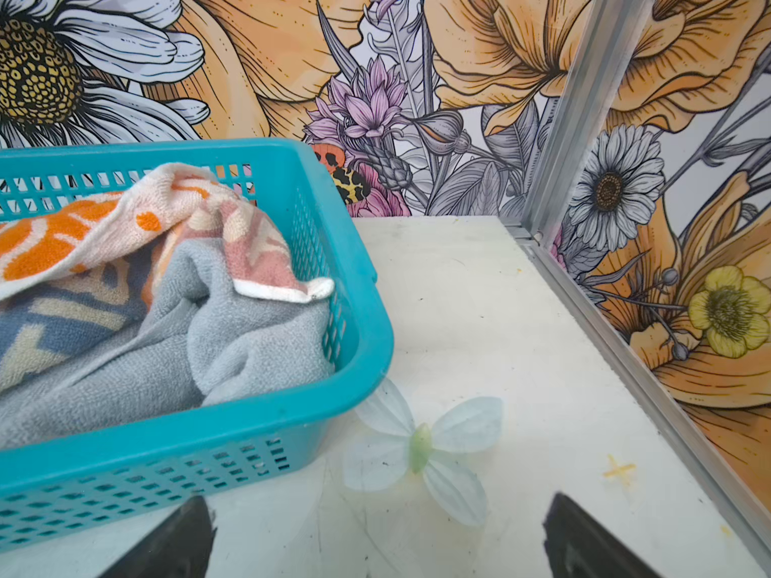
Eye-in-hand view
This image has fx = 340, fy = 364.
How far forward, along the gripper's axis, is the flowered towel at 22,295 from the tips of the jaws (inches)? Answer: 4.0 inches.
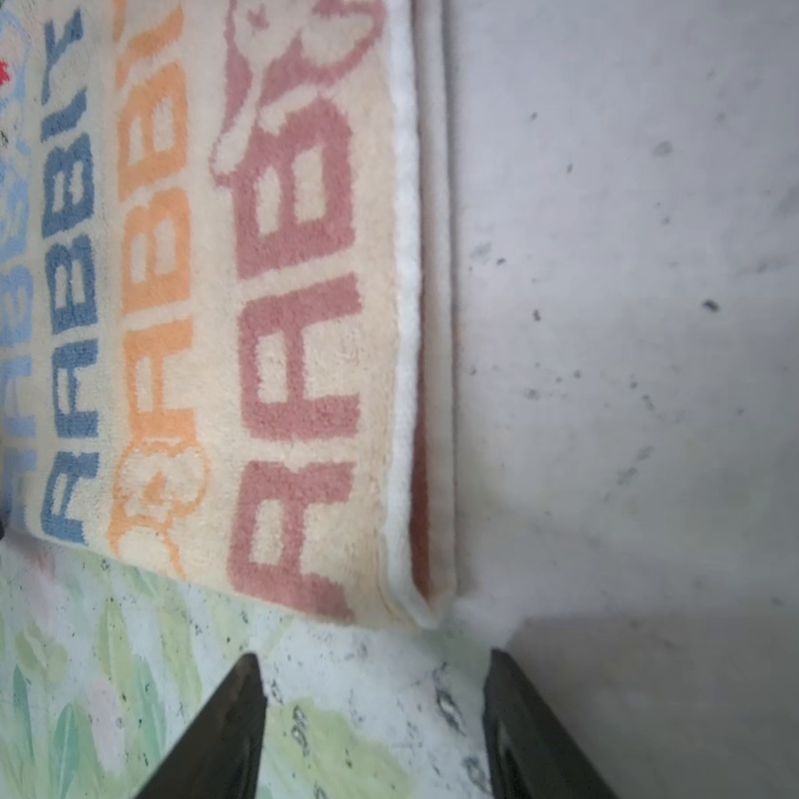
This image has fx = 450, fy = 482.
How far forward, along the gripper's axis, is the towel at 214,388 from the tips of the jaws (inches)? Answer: 2.4 inches.
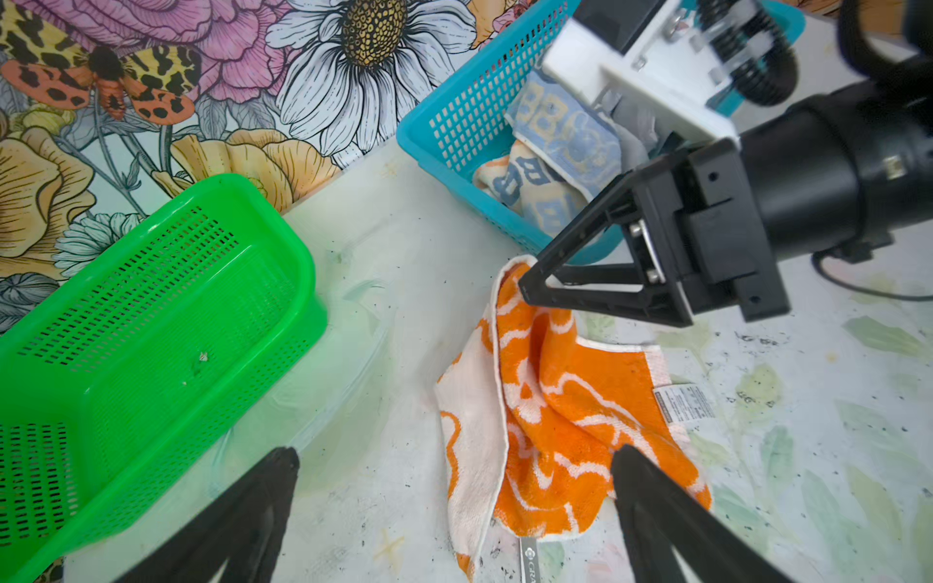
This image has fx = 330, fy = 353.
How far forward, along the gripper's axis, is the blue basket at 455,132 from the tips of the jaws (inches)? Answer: 15.2 inches.
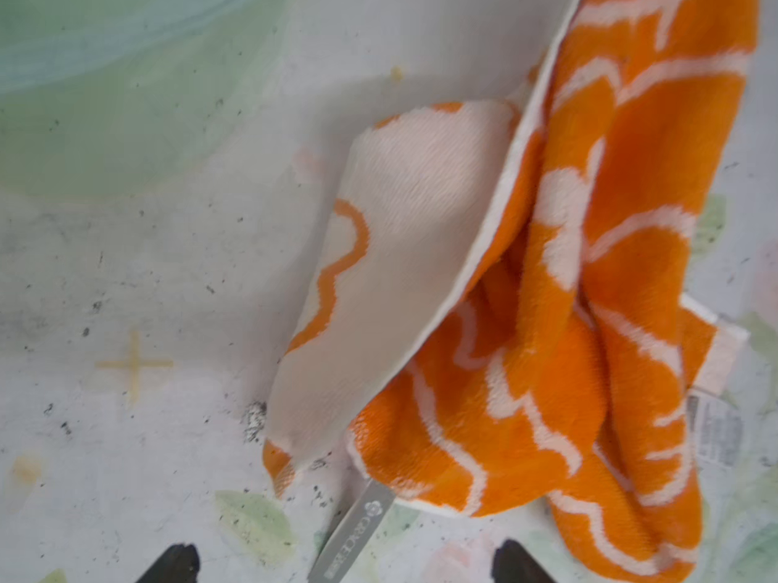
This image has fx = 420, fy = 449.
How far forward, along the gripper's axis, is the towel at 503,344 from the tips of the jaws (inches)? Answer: 2.7 inches.
